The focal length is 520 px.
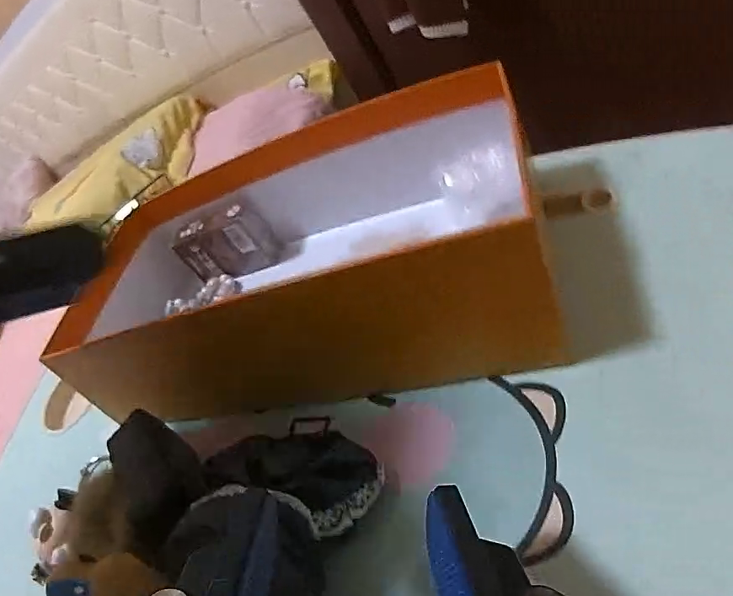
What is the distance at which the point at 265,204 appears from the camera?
300mm

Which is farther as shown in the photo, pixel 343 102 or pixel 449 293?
pixel 343 102

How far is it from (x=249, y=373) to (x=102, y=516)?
0.088 meters

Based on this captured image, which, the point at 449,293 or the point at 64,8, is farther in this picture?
the point at 64,8

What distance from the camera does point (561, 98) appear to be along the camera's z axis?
2.485ft

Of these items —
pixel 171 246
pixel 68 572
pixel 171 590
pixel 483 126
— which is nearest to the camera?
pixel 171 590

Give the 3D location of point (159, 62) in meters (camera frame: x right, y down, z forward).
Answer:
(-0.408, -0.490, 0.920)

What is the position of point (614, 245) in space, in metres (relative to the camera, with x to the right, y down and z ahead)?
(0.107, -0.025, 0.207)

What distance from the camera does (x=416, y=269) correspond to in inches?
6.02

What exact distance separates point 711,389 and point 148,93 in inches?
44.63

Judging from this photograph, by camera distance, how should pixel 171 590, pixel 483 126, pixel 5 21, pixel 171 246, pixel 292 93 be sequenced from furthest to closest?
1. pixel 5 21
2. pixel 292 93
3. pixel 171 246
4. pixel 483 126
5. pixel 171 590

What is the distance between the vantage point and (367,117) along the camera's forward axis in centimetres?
24.9

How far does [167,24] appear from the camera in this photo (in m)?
0.845

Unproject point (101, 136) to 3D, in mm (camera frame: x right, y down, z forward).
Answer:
(-646, -419, 1128)

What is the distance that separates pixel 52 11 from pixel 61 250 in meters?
1.123

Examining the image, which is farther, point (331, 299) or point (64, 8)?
point (64, 8)

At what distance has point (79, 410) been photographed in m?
0.309

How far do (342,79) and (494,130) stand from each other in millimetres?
695

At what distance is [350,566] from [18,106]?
4.823ft

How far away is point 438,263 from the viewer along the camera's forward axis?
0.493ft

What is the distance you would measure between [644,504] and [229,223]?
0.814 ft

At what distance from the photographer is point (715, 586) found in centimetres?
10.1

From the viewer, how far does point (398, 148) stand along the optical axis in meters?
0.256
